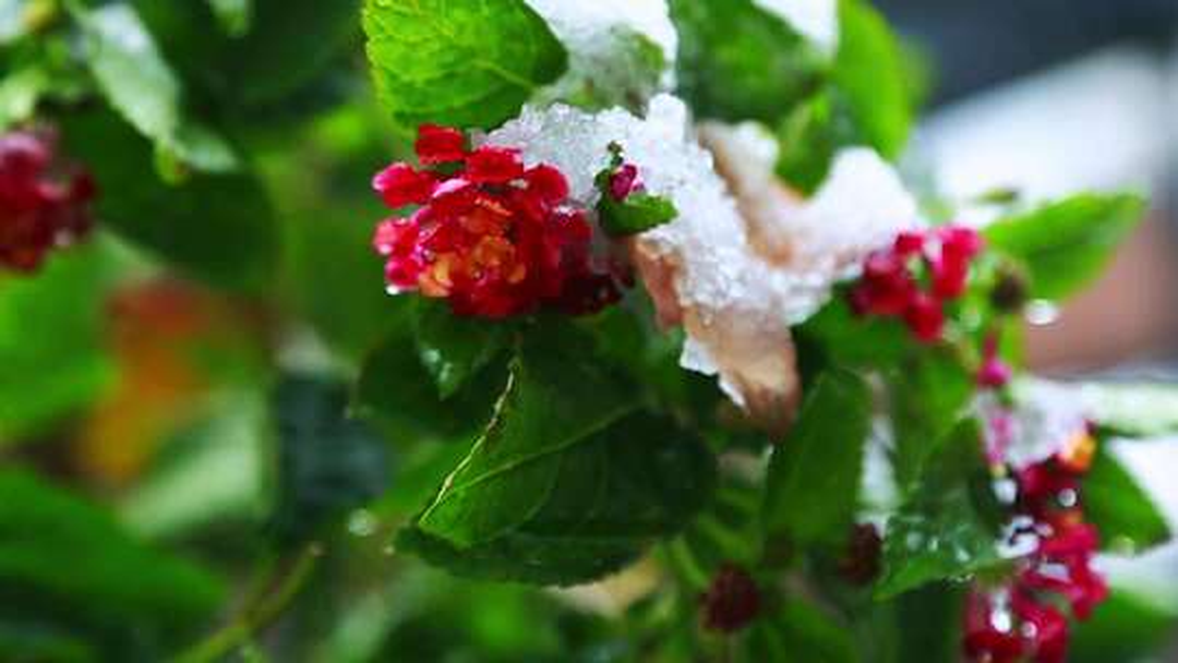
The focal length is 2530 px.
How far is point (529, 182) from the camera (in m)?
0.296
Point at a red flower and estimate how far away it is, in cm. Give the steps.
Location: (489, 234)
Opposite edges: (376, 186), (620, 291)
Size in pixels = sqrt((620 - 376)^2 + (291 - 186)^2) = 266 px
Actual size: about 3.1 cm
Depth = focal length * actual size / size in pixels = 2530 * 3.1 / 266 = 29.5 cm
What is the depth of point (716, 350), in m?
0.318
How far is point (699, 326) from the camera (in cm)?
31.5
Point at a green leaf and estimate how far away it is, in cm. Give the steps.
Location: (579, 507)
Opposite edges: (426, 559), (712, 459)
Size in pixels = sqrt((712 - 426)^2 + (559 - 459)^2) = 303 px
Actual size: about 3.8 cm
Depth = focal length * actual size / size in pixels = 2530 * 3.8 / 303 = 31.7 cm
